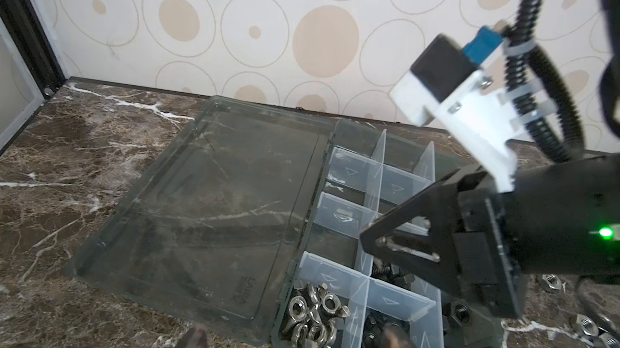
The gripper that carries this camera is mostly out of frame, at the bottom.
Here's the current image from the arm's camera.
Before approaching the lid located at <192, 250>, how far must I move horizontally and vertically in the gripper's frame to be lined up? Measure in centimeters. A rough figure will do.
11 to the left and 12 down
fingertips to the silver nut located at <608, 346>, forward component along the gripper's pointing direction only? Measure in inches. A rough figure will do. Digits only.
6
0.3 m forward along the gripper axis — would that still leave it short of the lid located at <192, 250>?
no
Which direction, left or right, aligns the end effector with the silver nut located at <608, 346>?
right
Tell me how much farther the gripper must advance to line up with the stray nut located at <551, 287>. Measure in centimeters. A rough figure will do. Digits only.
19
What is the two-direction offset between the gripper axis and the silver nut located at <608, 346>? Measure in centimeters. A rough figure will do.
35 to the right and 21 down
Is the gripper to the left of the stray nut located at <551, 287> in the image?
yes
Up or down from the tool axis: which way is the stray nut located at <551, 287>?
down
